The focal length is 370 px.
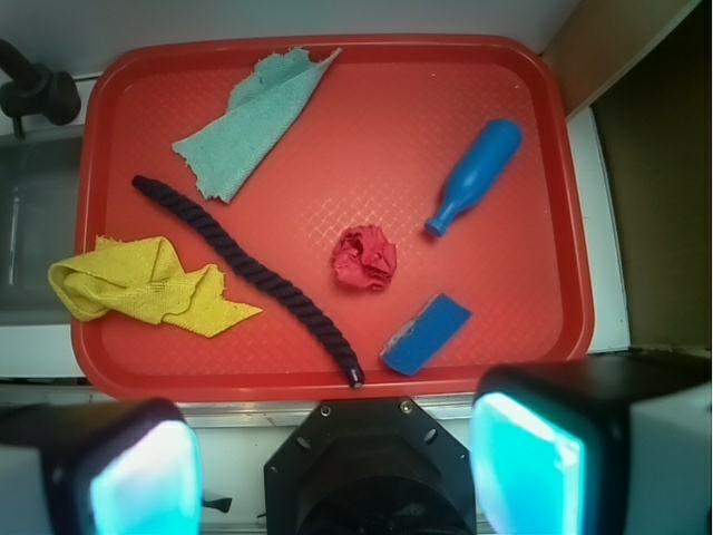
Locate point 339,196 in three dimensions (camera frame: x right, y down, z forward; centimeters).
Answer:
(0.1, -6.2, 29.7)

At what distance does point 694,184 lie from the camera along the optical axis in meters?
0.22

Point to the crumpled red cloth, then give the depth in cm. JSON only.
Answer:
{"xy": [364, 256], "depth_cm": 25.6}

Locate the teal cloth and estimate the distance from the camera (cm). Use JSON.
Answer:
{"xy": [251, 122], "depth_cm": 29.7}

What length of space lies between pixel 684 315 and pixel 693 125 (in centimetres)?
13.1

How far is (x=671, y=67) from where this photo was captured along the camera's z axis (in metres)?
0.22

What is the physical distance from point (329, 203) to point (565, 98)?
22.0 centimetres

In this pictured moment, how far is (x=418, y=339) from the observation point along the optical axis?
265 millimetres

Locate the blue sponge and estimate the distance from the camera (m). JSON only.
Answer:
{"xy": [426, 332], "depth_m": 0.265}

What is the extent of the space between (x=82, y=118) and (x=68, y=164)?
0.04 metres

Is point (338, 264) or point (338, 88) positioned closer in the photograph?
point (338, 264)

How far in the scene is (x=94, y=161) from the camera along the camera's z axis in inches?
11.36

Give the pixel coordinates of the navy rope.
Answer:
[253,273]

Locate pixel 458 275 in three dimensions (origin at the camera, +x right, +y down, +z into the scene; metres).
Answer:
(0.095, 0.002, 0.291)

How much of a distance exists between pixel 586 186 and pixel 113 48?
0.43m

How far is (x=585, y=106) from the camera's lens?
0.28 meters

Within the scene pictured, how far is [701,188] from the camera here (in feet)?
0.70

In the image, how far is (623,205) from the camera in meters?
0.29

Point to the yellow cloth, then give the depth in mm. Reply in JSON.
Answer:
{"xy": [139, 285], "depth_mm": 263}

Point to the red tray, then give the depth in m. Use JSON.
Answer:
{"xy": [535, 167], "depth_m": 0.302}

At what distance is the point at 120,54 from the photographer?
30.2 centimetres
